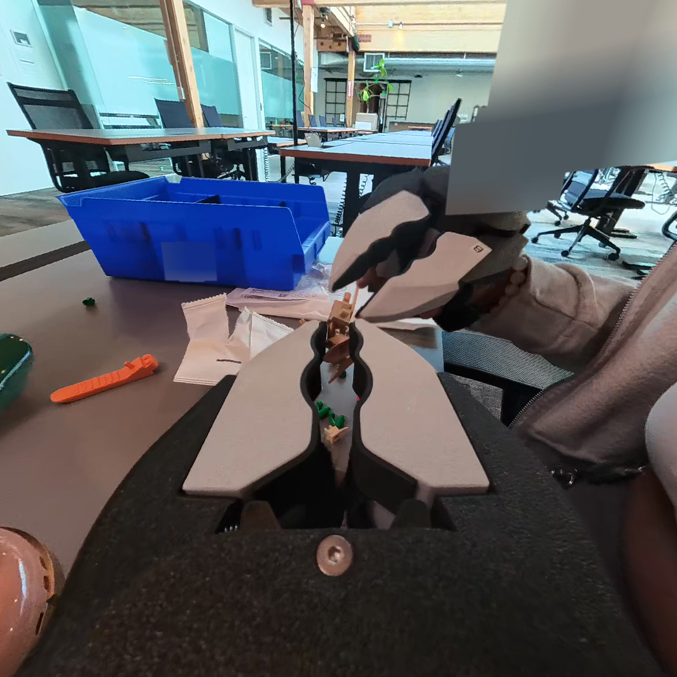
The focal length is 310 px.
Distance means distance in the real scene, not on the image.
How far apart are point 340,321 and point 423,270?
0.183 ft

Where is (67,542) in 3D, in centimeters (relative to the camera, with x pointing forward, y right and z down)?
(15.6, -14.2, 10.6)

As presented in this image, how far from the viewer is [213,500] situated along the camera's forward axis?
61mm

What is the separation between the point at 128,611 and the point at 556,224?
14.526 feet

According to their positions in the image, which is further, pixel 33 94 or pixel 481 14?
pixel 481 14

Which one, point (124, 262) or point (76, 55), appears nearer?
point (124, 262)

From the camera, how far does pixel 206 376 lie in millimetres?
225

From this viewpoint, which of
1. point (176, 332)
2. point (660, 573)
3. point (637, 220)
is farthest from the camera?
point (637, 220)

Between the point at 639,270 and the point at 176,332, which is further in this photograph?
the point at 639,270

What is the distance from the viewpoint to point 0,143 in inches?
139.42

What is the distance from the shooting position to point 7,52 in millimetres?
3492

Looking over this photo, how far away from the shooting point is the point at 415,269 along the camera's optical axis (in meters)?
0.156

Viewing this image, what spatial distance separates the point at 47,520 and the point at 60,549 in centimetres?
2.3

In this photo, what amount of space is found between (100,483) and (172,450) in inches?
6.51

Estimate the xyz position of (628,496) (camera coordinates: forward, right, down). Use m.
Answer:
(0.215, 0.203, 0.110)

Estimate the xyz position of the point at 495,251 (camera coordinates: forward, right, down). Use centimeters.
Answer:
(17.6, 8.9, -5.0)

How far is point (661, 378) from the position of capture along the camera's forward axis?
0.660ft

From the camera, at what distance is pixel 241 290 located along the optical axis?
1.291ft

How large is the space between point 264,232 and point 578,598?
0.366 metres

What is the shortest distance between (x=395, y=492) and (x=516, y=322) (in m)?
0.240

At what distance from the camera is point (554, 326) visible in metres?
0.253

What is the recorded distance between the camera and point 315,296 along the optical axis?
372 mm

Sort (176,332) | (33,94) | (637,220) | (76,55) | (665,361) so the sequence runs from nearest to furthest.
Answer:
(665,361), (176,332), (33,94), (637,220), (76,55)
